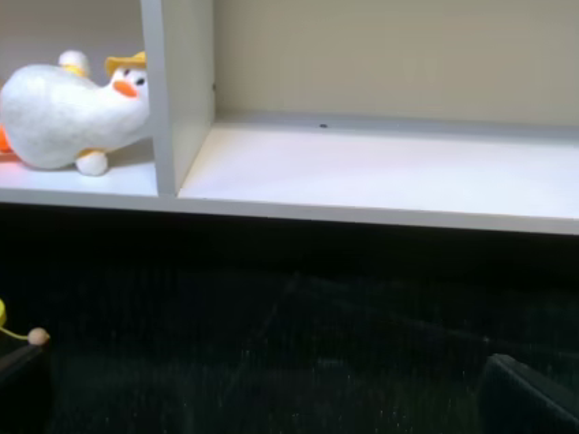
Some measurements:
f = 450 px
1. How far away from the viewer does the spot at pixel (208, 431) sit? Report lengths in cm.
25.4 centimetres
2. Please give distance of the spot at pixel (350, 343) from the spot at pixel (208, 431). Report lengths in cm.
11.7 centimetres
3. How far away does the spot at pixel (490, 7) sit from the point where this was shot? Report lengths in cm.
42.7 centimetres
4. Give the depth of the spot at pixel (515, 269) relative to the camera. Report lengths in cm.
40.9 centimetres
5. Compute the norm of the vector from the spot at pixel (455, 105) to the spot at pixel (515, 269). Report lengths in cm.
17.6 centimetres
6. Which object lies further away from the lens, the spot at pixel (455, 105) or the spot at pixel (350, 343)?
the spot at pixel (455, 105)
